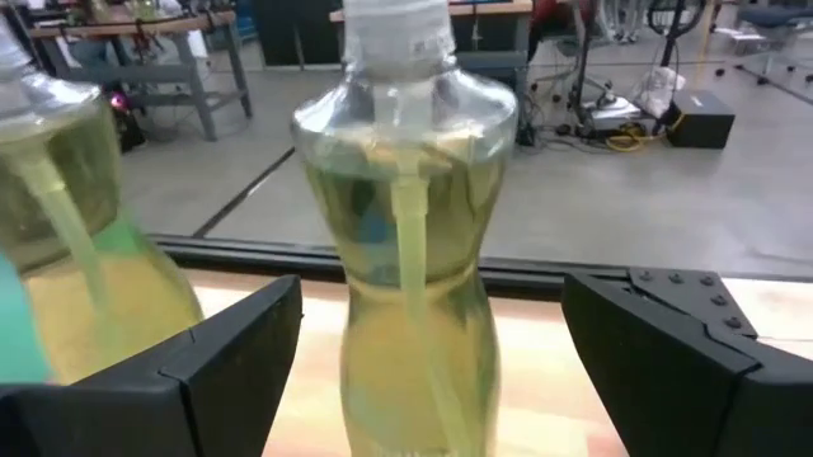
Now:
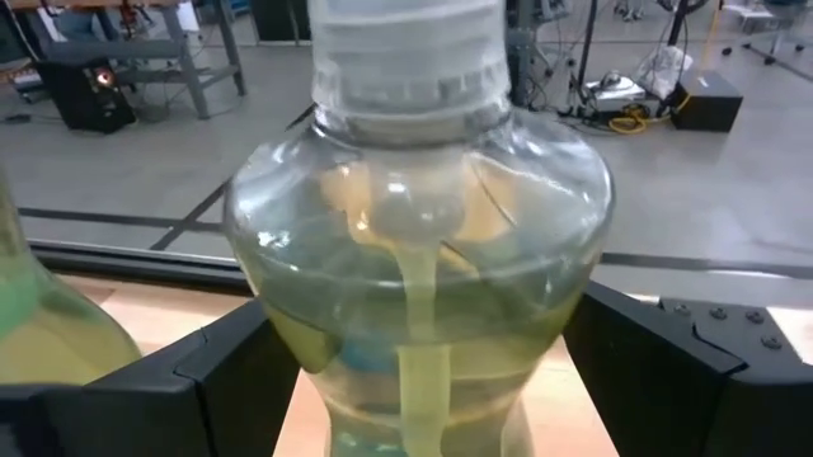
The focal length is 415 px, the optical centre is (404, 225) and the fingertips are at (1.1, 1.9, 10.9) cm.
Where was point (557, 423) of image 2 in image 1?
[536, 370]
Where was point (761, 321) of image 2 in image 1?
[712, 284]
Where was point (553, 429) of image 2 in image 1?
[531, 376]
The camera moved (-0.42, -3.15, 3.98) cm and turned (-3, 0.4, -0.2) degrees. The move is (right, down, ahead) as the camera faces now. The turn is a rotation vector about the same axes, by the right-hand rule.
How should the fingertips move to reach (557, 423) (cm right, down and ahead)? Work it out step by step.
Same point in image 1: (536, 370)
Lens distortion: small
Without the rotation = (536, 370) rotated by (3, -0.4, 0.2) degrees = (530, 346)
Shift in y = 346 - 423 = -77 px
Pixels from centre = 346 - 225 = 121 px
Depth = (focal length * move down - pixels from centre * move ahead) / shift = (415 * (-3.15) - 121 * 3.98) / (-77) = (-1307.25 - 481.58) / (-77) = -1788.83 / (-77) = 23.2 cm
Right of the camera: about 8.7 cm
Down from the camera: about 11.2 cm
From the fingertips = (right, down, depth) - fingertips = (8.7, 11.2, 23.2) - (1.1, 1.9, 10.9) = (7.6, 9.3, 12.3) cm
If I closed now, would that point be between the fingertips? no
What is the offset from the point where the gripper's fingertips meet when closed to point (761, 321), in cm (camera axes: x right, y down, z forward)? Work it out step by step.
Same point in image 1: (712, 284)
Lens distortion: small
Without the rotation = (712, 284) rotated by (3, -0.4, 0.2) degrees = (706, 263)
Shift in y = 263 - 321 = -58 px
Pixels from centre = 263 - 225 = 38 px
Depth = (focal length * move down - pixels from centre * move ahead) / shift = (415 * (-3.15) - 38 * 3.98) / (-58) = (-1307.25 - 151.24) / (-58) = -1458.49 / (-58) = 25.1 cm
Right of the camera: about 22.0 cm
Down from the camera: about 5.9 cm
From the fingertips = (right, down, depth) - fingertips = (22.0, 5.9, 25.1) - (1.1, 1.9, 10.9) = (20.9, 4.0, 14.2) cm
If I closed now, would that point be between the fingertips? no
